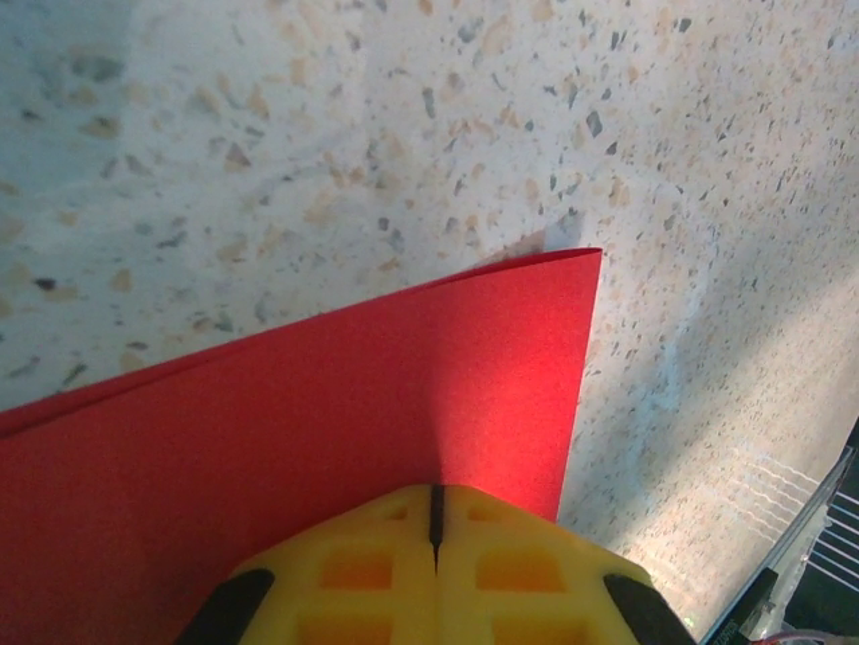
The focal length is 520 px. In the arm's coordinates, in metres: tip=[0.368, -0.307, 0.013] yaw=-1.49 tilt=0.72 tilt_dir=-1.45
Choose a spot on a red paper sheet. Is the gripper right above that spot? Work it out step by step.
Red paper sheet: pixel (150, 477)
Where the gripper would land: (430, 508)
Error right in the image ≈ -0.041 m
Error up in the image ≈ 0.030 m
Image right, in the arm's axes = (cos(yaw), sin(yaw)) = (cos(-1.49), sin(-1.49)) = (0.081, -0.997)
Image up, in the arm's axes = (-sin(yaw), cos(yaw)) = (0.997, 0.081)
Move = error right × image right + error up × image up = -0.041 × (0.081, -0.997) + 0.030 × (0.997, 0.081) = (0.027, 0.043) m
Target = tip + move = (0.368, -0.307) + (0.027, 0.043) = (0.395, -0.264) m
Length of the move = √(0.027² + 0.043²) = 0.051 m
Lined up (within 0.02 m)? 0.051 ≥ 0.02, so no
